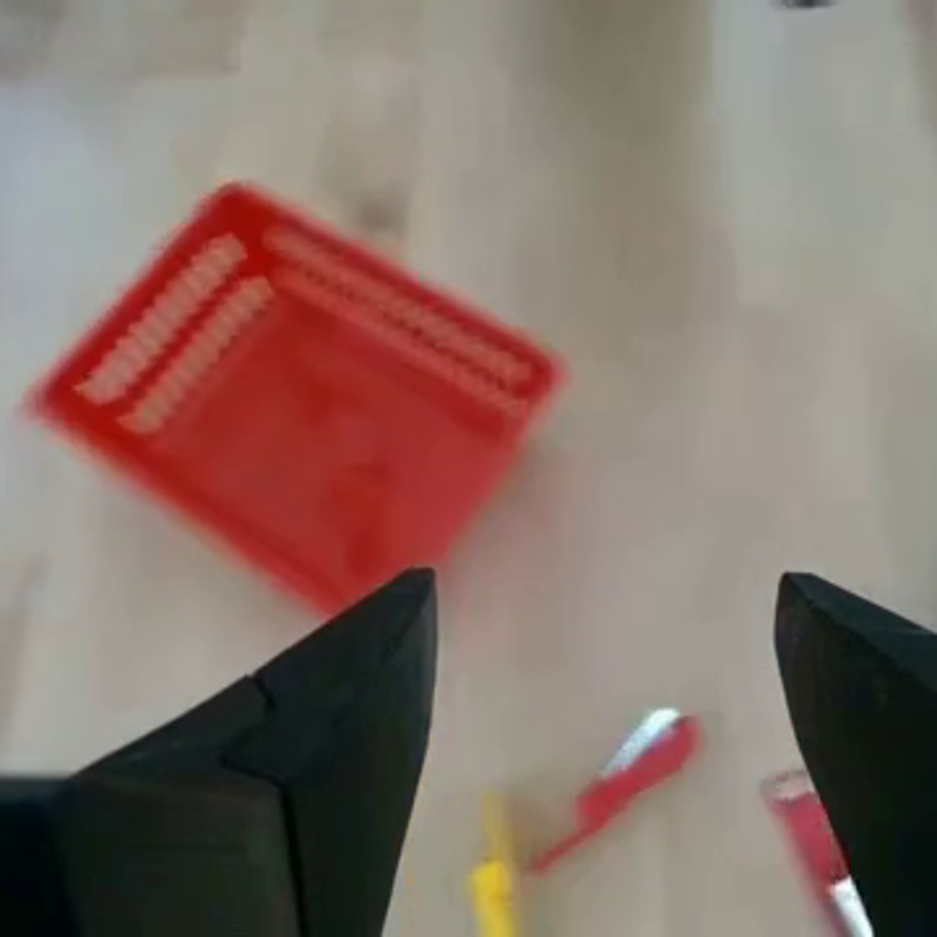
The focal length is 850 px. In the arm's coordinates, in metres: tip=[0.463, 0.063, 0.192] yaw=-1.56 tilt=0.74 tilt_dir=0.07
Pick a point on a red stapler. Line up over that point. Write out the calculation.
Red stapler: at (618, 779)
Going straight down, the gripper lands at: (598, 736)
Error right in the image ≈ 0.006 m
Error up in the image ≈ -0.014 m
Image right, in the arm's axes = (cos(yaw), sin(yaw)) = (cos(-1.56), sin(-1.56)) = (0.011, -1.000)
Image up, in the arm's axes = (-sin(yaw), cos(yaw)) = (1.000, 0.011)
Move = error right × image right + error up × image up = 0.006 × (0.011, -1.000) + (-0.014) × (1.000, 0.011) = (-0.014, -0.006) m
Target = tip + move = (0.463, 0.063) + (-0.014, -0.006) = (0.449, 0.057) m
Distance to move = √((-0.014)² + (-0.006)²) = 0.015 m
Lined up to begin with (within 0.02 m)? 0.015 < 0.02, so yes
